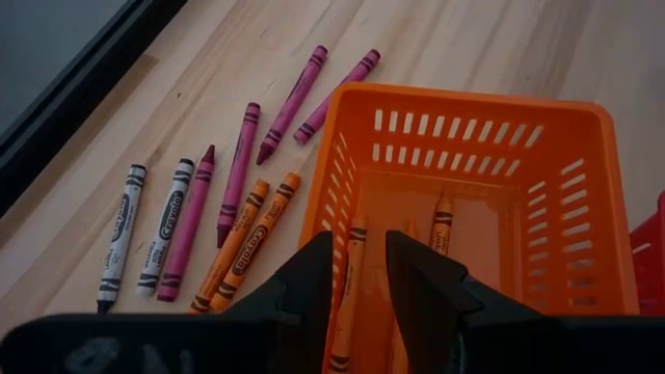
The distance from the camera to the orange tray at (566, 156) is 0.145 metres.
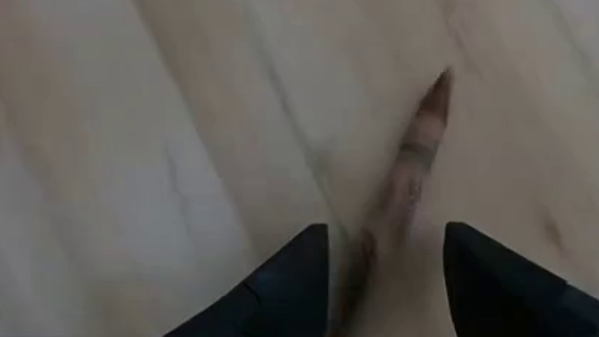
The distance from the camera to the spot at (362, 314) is 0.109 metres.
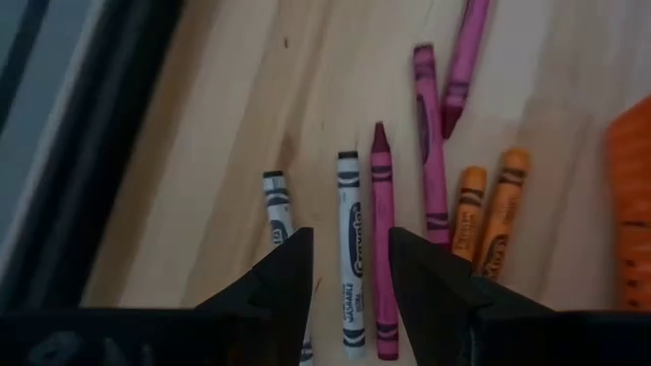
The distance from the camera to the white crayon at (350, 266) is 0.126 metres.
